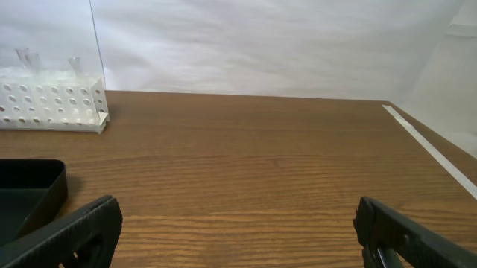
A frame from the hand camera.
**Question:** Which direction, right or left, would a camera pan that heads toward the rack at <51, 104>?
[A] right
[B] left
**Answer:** [B]

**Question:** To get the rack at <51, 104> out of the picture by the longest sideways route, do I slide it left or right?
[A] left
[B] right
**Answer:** [B]

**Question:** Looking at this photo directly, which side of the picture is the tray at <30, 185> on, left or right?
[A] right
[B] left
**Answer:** [B]

